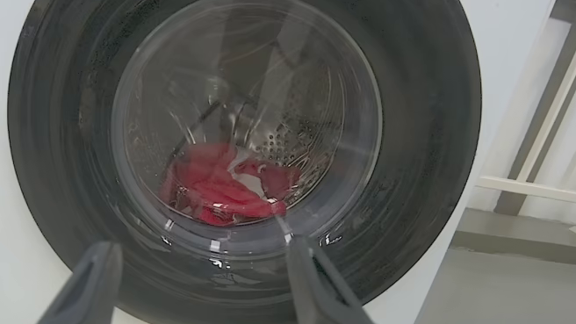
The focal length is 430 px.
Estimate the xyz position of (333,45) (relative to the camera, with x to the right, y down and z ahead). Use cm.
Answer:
(4.4, -11.6, 44.5)

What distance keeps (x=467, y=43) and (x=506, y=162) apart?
3.784ft

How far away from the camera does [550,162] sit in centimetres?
144.3

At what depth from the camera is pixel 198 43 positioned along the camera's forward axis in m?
0.43

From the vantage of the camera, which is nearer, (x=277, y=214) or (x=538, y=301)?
(x=277, y=214)

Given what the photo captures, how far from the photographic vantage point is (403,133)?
460 mm

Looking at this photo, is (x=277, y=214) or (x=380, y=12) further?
(x=277, y=214)

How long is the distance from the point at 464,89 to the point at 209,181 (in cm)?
29.8

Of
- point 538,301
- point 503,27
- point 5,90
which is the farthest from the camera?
point 538,301

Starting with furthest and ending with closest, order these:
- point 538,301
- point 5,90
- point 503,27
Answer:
1. point 538,301
2. point 503,27
3. point 5,90

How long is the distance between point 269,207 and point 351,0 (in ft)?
0.88

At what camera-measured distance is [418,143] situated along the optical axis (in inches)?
18.06

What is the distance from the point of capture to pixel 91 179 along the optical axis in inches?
16.40

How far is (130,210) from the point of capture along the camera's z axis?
449mm

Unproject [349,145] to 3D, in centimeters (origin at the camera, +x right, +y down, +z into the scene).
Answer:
(6.9, -1.8, 50.5)

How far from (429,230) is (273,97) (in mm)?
221

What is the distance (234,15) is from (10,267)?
36.9 centimetres

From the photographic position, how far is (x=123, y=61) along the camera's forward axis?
0.40 metres

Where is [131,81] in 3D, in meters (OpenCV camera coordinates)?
(-0.156, -0.081, 0.414)

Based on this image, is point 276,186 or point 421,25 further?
point 276,186

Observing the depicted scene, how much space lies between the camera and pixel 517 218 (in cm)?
155.8

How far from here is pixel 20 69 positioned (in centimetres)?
35.3

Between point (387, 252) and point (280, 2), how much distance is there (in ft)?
0.94
